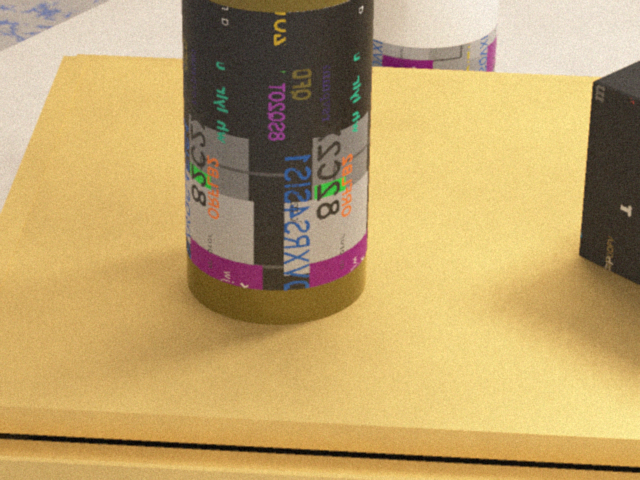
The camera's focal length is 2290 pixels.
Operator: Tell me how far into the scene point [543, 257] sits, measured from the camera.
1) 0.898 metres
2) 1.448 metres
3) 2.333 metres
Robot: 1
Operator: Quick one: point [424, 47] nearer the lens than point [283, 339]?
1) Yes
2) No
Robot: 2
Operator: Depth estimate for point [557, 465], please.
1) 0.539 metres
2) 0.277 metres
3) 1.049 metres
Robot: 3
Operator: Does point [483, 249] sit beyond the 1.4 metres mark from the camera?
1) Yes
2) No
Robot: 2
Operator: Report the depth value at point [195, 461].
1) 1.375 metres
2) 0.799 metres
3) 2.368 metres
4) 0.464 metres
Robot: 2
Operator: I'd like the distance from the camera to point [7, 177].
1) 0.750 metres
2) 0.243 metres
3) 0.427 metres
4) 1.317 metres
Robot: 4
